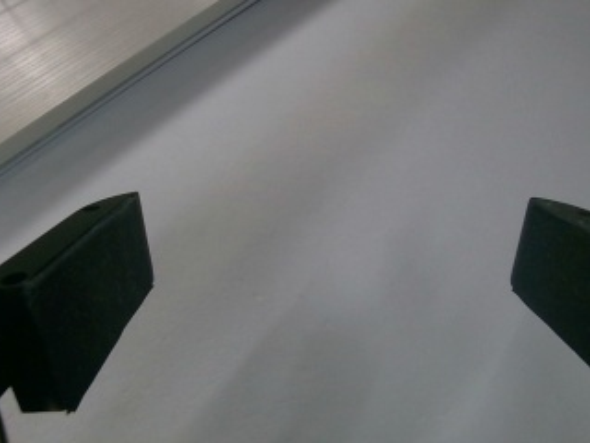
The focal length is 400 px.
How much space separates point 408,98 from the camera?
203mm

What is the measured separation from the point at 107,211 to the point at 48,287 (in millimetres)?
24

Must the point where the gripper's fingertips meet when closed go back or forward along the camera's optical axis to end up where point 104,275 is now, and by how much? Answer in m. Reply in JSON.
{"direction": "back", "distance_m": 0.033}

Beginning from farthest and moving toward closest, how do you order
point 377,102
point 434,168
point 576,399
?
point 377,102 > point 434,168 > point 576,399

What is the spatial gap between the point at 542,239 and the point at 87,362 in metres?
0.094

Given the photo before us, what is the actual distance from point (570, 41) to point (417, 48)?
84mm

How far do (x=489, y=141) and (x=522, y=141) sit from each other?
15 mm

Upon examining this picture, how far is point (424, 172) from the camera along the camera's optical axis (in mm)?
177

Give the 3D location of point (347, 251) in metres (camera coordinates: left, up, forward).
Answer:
(-0.021, -0.012, 0.159)

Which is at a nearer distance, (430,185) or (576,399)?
(576,399)

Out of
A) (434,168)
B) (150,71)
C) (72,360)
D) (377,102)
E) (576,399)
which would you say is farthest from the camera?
(150,71)

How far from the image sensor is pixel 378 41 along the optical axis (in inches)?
9.11

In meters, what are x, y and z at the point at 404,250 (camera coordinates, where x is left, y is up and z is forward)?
(-0.043, -0.011, 0.156)

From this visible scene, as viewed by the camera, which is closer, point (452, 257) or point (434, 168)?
point (452, 257)

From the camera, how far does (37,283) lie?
0.064 m

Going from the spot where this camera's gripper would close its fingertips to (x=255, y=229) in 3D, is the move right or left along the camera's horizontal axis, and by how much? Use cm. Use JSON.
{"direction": "left", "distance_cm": 2.9}

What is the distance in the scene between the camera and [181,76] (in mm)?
230

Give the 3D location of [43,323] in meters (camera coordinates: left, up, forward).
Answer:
(0.040, -0.016, 0.065)

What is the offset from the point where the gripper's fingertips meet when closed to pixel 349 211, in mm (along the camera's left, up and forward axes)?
(-11, 12, 56)

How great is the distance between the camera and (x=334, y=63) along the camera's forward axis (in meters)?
0.224

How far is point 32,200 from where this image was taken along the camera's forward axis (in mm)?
190

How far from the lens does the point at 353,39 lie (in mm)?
235

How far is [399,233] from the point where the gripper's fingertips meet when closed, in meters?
0.056

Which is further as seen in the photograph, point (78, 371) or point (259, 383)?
point (259, 383)

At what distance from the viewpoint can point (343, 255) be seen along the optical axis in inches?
6.22

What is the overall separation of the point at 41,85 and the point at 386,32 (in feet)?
0.639

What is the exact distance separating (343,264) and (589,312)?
91 mm
